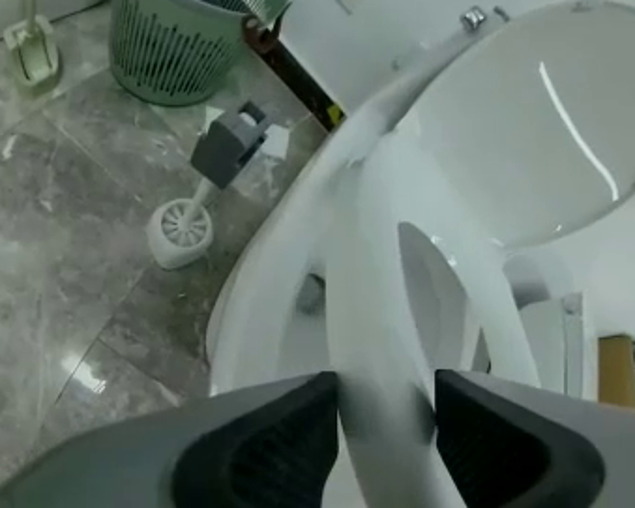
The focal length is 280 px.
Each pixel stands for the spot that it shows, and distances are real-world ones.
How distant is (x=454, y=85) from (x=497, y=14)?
126 mm

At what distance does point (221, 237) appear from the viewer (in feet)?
2.12

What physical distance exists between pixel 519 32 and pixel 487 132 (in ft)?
0.46

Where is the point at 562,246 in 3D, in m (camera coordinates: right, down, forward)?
(0.843, -0.015, 0.750)

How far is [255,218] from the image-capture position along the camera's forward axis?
0.70m

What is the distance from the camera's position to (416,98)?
1.110ft

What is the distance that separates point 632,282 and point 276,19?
4.676 ft

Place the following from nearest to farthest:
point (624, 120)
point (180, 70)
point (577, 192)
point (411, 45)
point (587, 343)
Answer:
point (624, 120), point (577, 192), point (180, 70), point (411, 45), point (587, 343)

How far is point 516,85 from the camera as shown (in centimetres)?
27.0

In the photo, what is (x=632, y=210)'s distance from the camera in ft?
1.70

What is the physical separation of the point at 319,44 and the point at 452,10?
0.38 meters

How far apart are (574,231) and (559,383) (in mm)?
577

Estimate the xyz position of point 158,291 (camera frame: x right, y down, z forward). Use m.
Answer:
(-0.318, 0.075, 0.552)

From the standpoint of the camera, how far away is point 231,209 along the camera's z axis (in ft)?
2.20

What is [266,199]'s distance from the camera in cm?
72.7

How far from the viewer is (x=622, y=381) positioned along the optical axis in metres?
0.76

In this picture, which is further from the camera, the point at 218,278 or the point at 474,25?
the point at 218,278

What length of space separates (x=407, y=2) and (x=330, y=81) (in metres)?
0.32

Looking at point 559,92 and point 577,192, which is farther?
point 577,192

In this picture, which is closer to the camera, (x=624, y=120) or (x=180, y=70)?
(x=624, y=120)

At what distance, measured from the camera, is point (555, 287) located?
0.90 meters

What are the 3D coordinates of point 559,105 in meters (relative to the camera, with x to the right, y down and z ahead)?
(0.315, -0.201, 0.261)

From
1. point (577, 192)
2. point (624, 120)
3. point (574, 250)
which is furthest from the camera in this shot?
point (574, 250)
